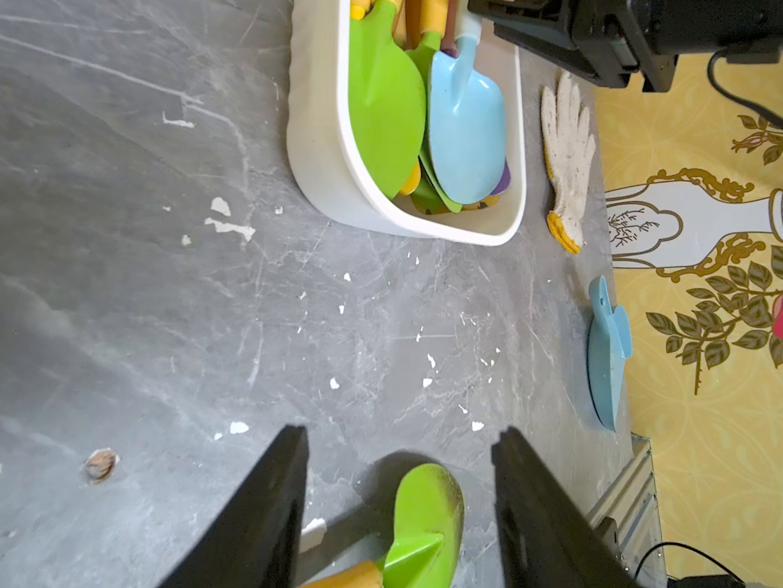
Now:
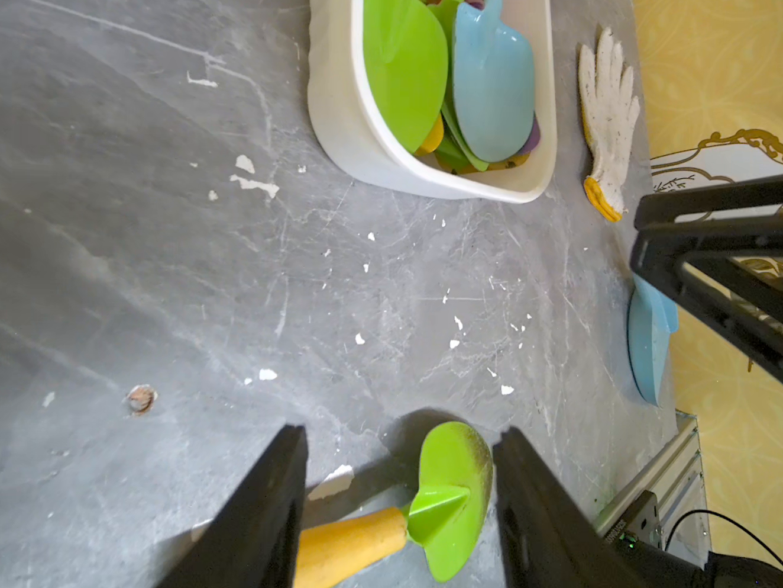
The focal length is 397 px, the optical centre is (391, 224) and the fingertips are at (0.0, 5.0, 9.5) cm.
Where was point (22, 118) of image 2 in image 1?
out of view
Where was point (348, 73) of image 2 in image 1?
[331, 113]
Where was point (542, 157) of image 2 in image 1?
[512, 200]
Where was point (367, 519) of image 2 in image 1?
[341, 577]
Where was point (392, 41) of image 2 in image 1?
[372, 86]
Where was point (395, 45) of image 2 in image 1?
[374, 90]
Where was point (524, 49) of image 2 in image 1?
[496, 96]
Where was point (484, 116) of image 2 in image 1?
[458, 161]
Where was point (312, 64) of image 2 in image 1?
[292, 104]
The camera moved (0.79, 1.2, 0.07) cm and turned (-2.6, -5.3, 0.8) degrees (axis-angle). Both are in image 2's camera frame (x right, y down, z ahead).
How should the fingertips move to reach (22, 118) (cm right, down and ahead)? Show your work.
Same point in image 1: out of view, so can't triangulate
Estimated depth ≈ 14.2 cm
Right of the camera ≈ -13.3 cm
Down from the camera ≈ -3.5 cm
From the fingertips = (right, down, depth) - fingertips = (-13.3, -3.5, 14.2) - (0.0, 5.0, 9.5) = (-13.3, -8.5, 4.7) cm
If I closed now, would that point be between the fingertips? no
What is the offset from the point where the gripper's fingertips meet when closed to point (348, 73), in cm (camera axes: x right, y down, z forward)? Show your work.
Same point in image 1: (331, 113)
Lens distortion: small, but non-square pixels can throw off triangulation
Estimated depth ≈ 16.4 cm
Right of the camera ≈ -1.8 cm
Down from the camera ≈ -5.8 cm
From the fingertips = (right, down, depth) - fingertips = (-1.8, -5.8, 16.4) - (0.0, 5.0, 9.5) = (-1.8, -10.8, 6.9) cm
If I closed now, would that point be between the fingertips? no
